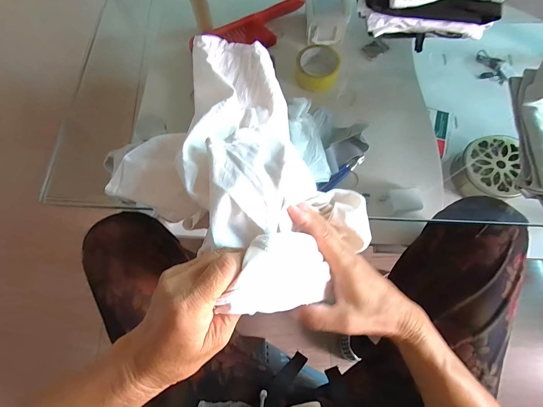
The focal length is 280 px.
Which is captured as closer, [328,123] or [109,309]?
[109,309]

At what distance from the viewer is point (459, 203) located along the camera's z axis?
1.456ft

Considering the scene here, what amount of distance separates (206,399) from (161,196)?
0.27m

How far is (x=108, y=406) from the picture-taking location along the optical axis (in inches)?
8.51

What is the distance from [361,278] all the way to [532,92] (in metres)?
0.39

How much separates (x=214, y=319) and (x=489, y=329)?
364mm

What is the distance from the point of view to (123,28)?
1165 mm

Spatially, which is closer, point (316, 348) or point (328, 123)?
point (328, 123)

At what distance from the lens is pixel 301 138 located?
0.54 meters

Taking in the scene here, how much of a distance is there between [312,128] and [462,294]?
36.8cm

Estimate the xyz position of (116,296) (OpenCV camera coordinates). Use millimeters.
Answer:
(-192, 114, 346)

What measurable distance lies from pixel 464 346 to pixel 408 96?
19.75 inches

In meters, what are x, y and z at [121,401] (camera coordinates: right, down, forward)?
(-0.116, 0.153, 0.216)

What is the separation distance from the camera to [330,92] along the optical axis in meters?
0.64

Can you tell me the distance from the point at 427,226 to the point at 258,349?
0.50 meters

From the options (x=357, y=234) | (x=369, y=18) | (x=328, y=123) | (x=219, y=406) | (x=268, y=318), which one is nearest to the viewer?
(x=357, y=234)

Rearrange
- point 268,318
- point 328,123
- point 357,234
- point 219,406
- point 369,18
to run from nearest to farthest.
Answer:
point 357,234
point 219,406
point 369,18
point 328,123
point 268,318

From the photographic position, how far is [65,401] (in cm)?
22.4

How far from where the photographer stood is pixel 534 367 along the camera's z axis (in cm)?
74.6

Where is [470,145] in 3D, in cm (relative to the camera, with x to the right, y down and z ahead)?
(43.8, -12.8, 61.8)

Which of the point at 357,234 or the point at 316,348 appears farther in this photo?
the point at 316,348

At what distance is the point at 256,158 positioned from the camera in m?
0.30

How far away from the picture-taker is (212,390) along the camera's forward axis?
14.64 inches
